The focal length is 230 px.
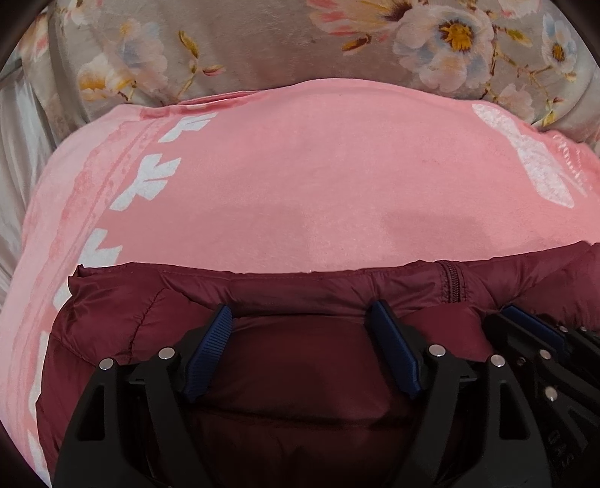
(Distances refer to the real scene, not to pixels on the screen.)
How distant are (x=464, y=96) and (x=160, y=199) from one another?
21.96 inches

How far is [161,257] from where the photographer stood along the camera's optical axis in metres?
0.179

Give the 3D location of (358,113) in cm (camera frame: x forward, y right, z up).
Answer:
(25.9, 7.6, 16.8)

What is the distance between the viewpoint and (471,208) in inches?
6.56

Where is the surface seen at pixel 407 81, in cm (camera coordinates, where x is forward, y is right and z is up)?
(32.0, 20.1, 30.3)

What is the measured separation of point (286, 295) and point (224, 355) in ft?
0.142

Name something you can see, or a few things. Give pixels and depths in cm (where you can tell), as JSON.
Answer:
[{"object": "grey floral cover", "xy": [233, 43]}, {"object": "pink plush blanket", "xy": [319, 179], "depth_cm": 20.9}, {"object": "maroon quilted puffer jacket", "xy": [301, 376], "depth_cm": 7.8}]

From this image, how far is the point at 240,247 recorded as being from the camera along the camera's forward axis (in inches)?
6.96

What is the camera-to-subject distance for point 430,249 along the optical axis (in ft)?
0.501

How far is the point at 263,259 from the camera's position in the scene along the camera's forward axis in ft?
0.547

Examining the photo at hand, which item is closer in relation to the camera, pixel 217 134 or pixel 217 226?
pixel 217 226

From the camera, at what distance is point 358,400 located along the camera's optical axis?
67mm

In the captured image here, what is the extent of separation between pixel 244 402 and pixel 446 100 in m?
0.498

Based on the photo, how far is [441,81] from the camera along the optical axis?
0.970 feet

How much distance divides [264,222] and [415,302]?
0.426 ft

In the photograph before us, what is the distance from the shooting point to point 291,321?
4.36 inches

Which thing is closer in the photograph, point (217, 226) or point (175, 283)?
point (175, 283)

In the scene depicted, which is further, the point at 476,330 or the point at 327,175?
the point at 327,175
